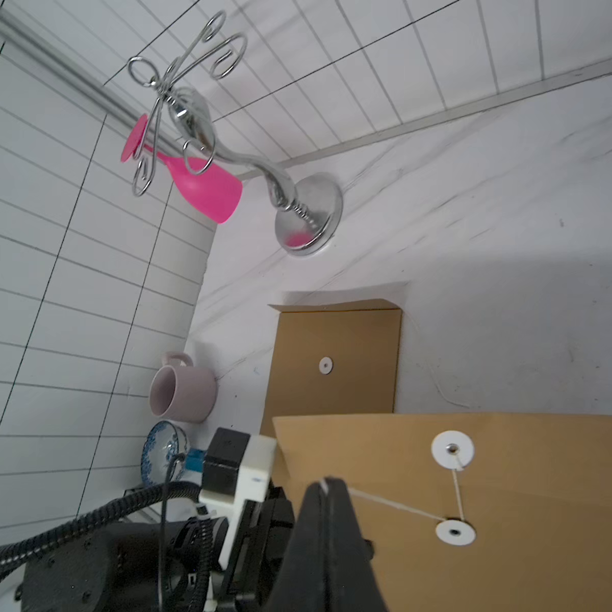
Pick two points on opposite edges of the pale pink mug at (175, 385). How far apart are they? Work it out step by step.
True size: about 12.7 cm
Edges: (152, 382), (215, 391)
Apparent size = sqrt((215 - 152)^2 + (391 - 382)^2) = 64 px
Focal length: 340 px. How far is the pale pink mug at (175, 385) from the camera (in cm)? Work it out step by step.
Distance = focal length * true size / apparent size = 340 * 12.7 / 64 = 67.5 cm
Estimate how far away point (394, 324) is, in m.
0.498
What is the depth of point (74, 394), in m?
0.682
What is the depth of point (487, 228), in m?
0.460
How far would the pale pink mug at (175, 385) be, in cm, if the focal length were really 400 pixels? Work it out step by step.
Distance = focal length * true size / apparent size = 400 * 12.7 / 64 = 79.4 cm
